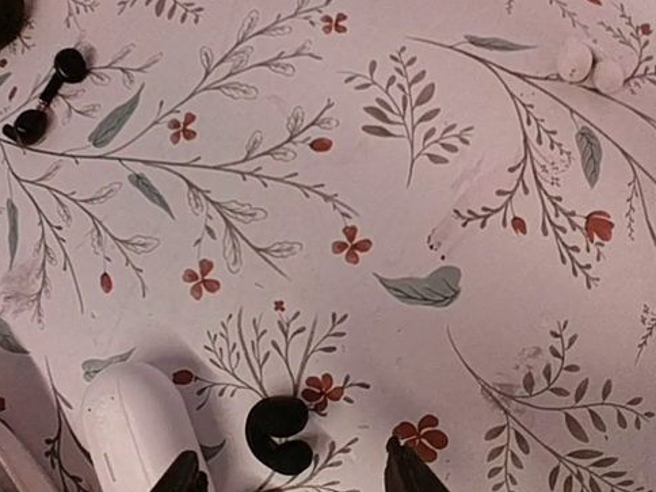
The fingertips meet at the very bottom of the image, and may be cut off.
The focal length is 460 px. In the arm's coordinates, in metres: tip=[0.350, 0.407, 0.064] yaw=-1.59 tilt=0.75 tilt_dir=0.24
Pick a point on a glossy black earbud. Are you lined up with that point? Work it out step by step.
Glossy black earbud: at (279, 418)
Spot straight below the gripper: (331, 434)
Gap right in the image: about -0.014 m
Gap up in the image: about 0.007 m
Image right, in the arm's axes = (cos(yaw), sin(yaw)) = (cos(-1.59), sin(-1.59)) = (-0.019, -1.000)
Image up, in the arm's axes = (-sin(yaw), cos(yaw)) = (1.000, -0.019)
Move = gap right * image right + gap up * image up = -0.014 * (-0.019, -1.000) + 0.007 * (1.000, -0.019) = (0.007, 0.014) m
Goal = tip + move = (0.350, 0.407) + (0.007, 0.014) = (0.357, 0.421) m
Distance to move = sqrt(0.007^2 + 0.014^2) = 0.016 m
Lined up (within 0.02 m)? 0.016 < 0.02, so yes
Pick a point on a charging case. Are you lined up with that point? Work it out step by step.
Charging case: at (138, 428)
Spot straight below the gripper: (331, 434)
Gap right in the image: about -0.057 m
Gap up in the image: about 0.002 m
Image right, in the arm's axes = (cos(yaw), sin(yaw)) = (cos(-1.59), sin(-1.59)) = (-0.019, -1.000)
Image up, in the arm's axes = (-sin(yaw), cos(yaw)) = (1.000, -0.019)
Move = gap right * image right + gap up * image up = -0.057 * (-0.019, -1.000) + 0.002 * (1.000, -0.019) = (0.003, 0.057) m
Goal = tip + move = (0.350, 0.407) + (0.003, 0.057) = (0.353, 0.464) m
Distance to move = sqrt(0.003^2 + 0.057^2) = 0.057 m
Lined up (within 0.02 m)? 0.057 >= 0.02, so no
